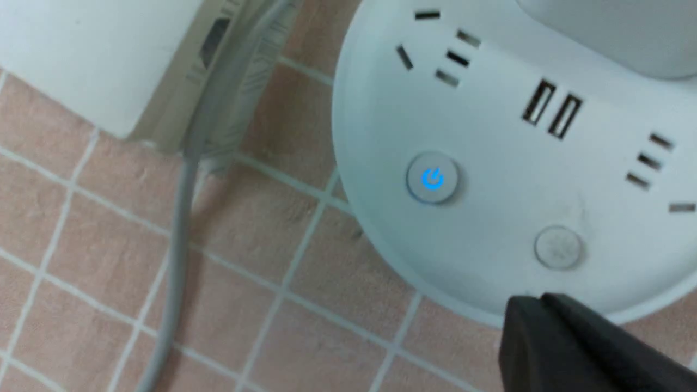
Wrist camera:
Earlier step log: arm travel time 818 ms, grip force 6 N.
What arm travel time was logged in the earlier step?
The logged arm travel time was 818 ms.

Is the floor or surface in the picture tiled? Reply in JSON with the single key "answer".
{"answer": "yes"}

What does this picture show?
A white rounded device with two round buttons and some slots sits on brownish-pink tiles, next to a white box-like object and a grey cable, with a dark gripper tip at the bottom edge.

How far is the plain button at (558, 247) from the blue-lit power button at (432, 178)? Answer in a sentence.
The distance of the plain button at (558, 247) from the blue-lit power button at (432, 178) is about 4.4cm.

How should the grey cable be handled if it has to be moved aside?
Lift it gently, without yanking.

